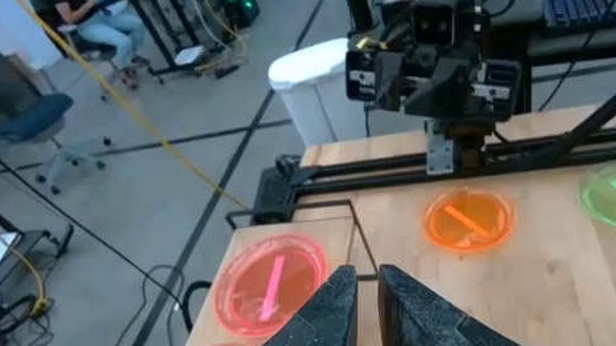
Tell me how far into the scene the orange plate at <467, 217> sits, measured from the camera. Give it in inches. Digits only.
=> 27.7
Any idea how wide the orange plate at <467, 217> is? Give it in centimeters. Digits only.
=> 14.9
